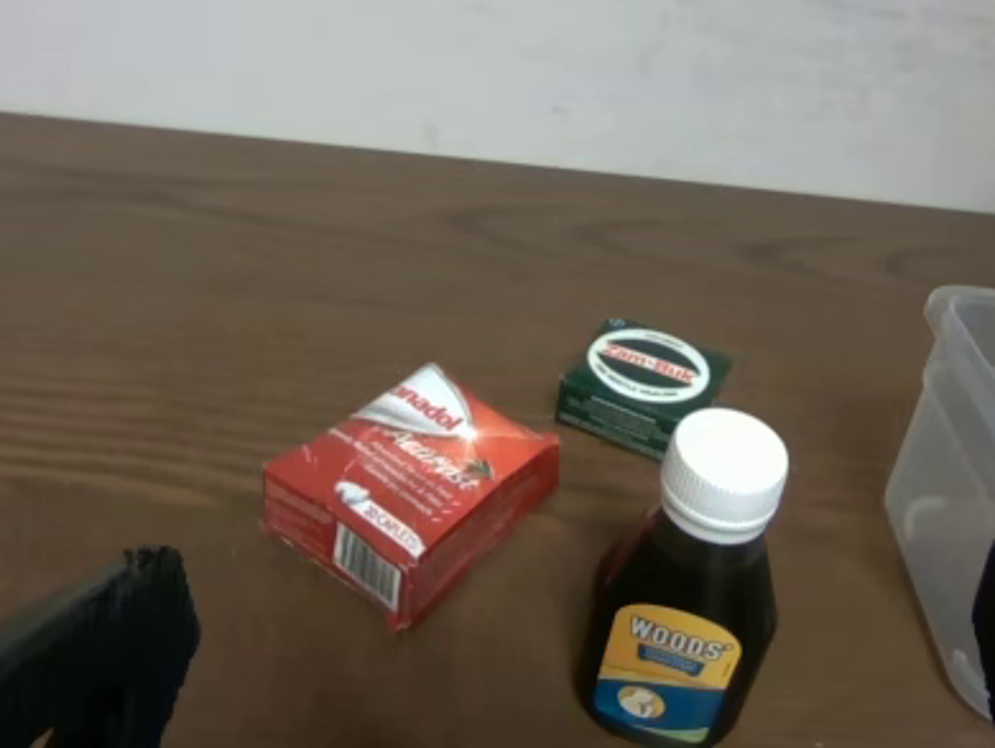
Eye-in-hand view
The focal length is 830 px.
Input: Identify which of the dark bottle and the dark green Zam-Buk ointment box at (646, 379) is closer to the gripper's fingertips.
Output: dark bottle
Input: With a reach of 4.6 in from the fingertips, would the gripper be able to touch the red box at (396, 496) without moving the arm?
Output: No
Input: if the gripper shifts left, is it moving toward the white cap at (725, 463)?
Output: No
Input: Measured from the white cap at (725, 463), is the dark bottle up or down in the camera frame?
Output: down
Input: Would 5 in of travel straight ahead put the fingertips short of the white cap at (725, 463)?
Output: No
